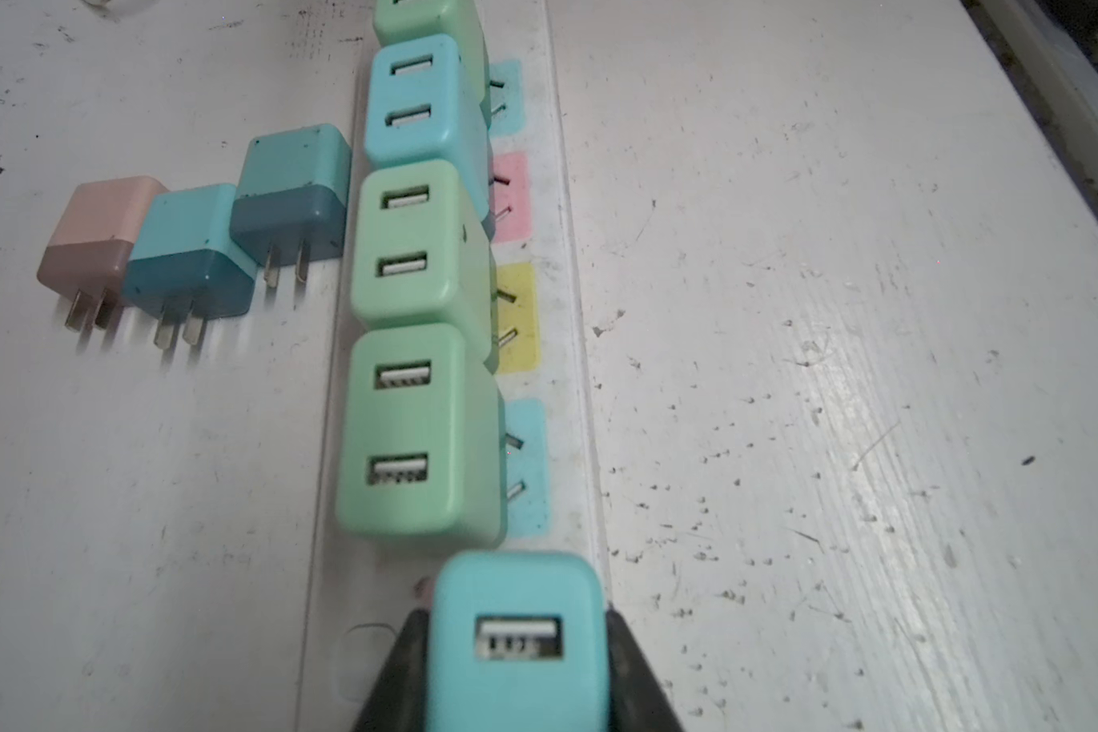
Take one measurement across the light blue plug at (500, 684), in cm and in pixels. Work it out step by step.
Real size: about 2.5 cm
Edges: (428, 684), (608, 684)
Size in pixels = 608 - 428 = 180 px
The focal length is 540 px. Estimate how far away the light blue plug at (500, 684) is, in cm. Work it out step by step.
Distance = focal length * real size / size in pixels = 540 * 2.5 / 180 = 7.5 cm
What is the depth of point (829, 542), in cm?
15.1
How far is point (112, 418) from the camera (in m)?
0.213
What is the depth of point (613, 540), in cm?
16.2
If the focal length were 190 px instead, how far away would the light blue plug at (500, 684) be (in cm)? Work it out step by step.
Distance = focal length * real size / size in pixels = 190 * 2.5 / 180 = 2.6 cm
